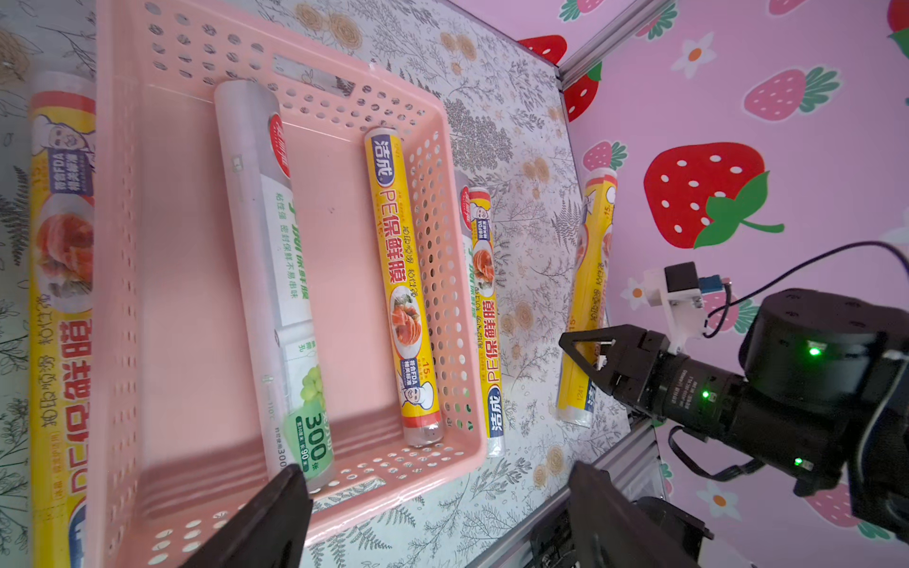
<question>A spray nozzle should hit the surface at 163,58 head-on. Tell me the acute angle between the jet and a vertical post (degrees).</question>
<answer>90</answer>
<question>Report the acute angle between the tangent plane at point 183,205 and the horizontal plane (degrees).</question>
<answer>1</answer>
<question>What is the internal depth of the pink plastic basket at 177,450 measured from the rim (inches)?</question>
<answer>3.1</answer>
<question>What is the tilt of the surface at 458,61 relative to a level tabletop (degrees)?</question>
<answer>0</answer>
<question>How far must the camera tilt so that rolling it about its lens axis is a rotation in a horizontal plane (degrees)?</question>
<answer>39</answer>
